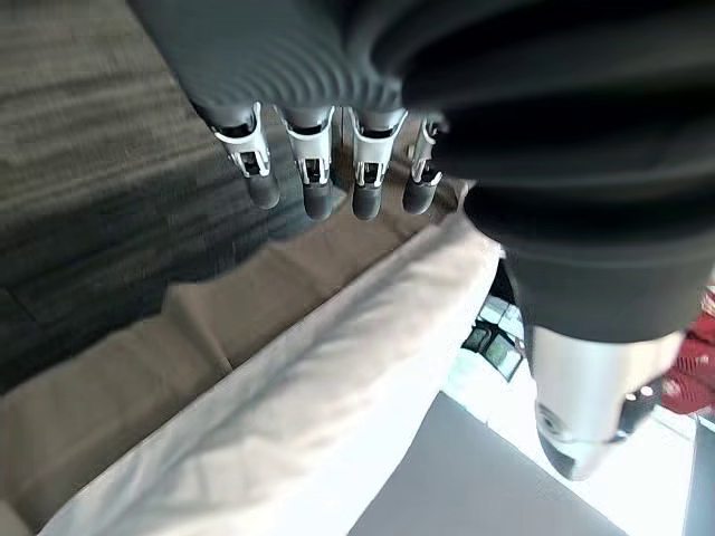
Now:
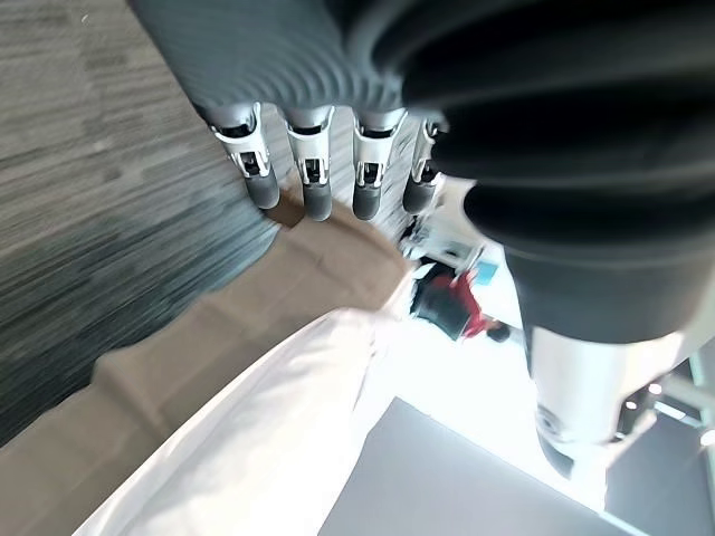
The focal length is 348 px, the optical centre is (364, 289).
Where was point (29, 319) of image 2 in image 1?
[108, 251]
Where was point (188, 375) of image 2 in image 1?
[254, 317]
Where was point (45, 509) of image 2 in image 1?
[104, 428]
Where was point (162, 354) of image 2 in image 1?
[230, 294]
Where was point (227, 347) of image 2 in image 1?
[294, 295]
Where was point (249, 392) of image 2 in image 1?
[315, 340]
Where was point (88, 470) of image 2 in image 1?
[151, 395]
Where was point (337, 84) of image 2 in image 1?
on the gripper
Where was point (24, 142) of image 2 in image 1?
[116, 66]
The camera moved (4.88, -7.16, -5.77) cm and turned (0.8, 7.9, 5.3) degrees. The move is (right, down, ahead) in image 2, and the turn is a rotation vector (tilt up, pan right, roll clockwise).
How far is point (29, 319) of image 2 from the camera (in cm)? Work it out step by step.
In image 1: (108, 251)
Lens distortion: small
With the camera's turn undone = (108, 251) rotated by (-0.8, -7.9, -5.3) degrees = (23, 281)
Shift in y = 281 - 319 = -38 px
Pixels from centre = 281 - 289 = -8 px
Depth = (focal length * move down - pixels from centre * move ahead) / shift = (348 * (-7.16) - (-8) * (-5.77)) / (-38) = (-2491.68 - 46.16) / (-38) = -2537.84 / (-38) = 66.8 cm
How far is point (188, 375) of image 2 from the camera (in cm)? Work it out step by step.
In image 1: (254, 317)
Lens distortion: small
With the camera's turn undone = (254, 317) rotated by (-0.8, -7.9, -5.3) degrees = (202, 337)
Shift in y = 337 - 375 = -38 px
Pixels from centre = 337 - 289 = 48 px
Depth = (focal length * move down - pixels from centre * move ahead) / shift = (348 * (-7.16) - 48 * (-5.77)) / (-38) = (-2491.68 - (-276.96)) / (-38) = -2214.72 / (-38) = 58.3 cm
